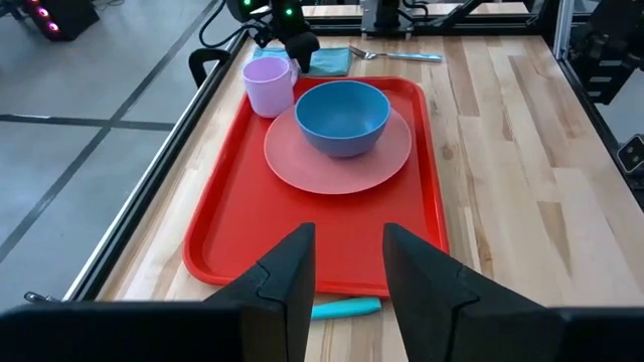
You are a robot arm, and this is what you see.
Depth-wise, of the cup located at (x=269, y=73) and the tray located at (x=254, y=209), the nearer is the tray.
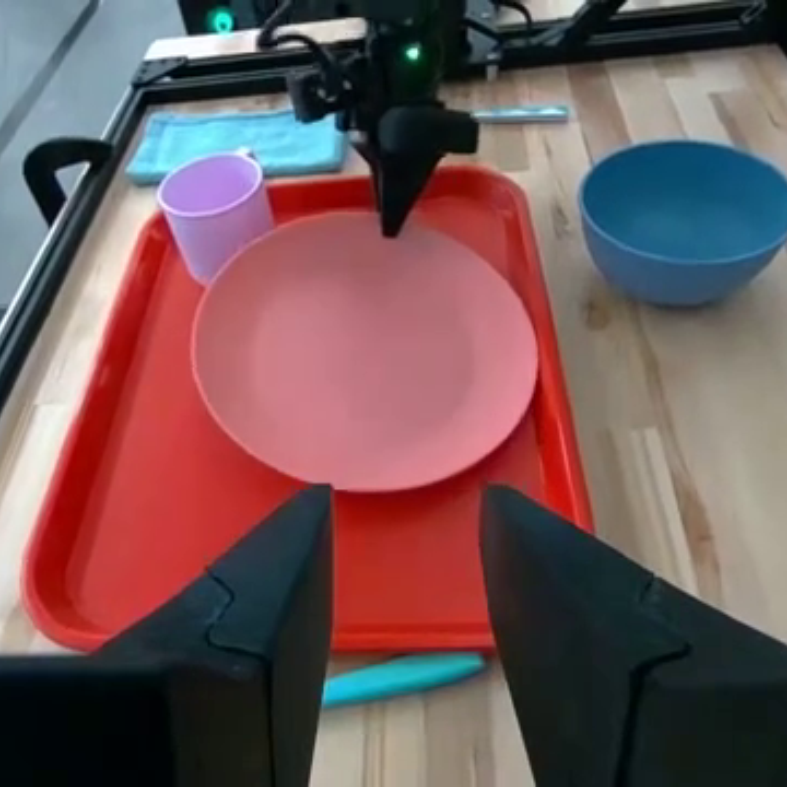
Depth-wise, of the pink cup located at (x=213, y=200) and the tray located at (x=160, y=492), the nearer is the tray.
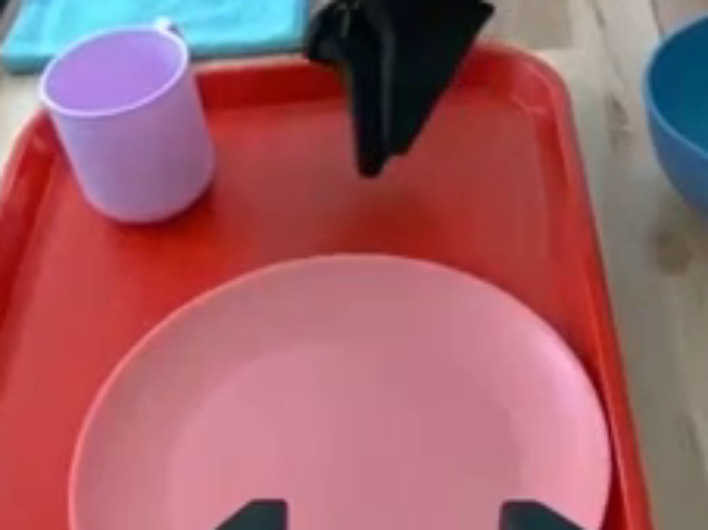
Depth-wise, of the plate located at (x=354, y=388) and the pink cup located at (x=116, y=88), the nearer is the plate.
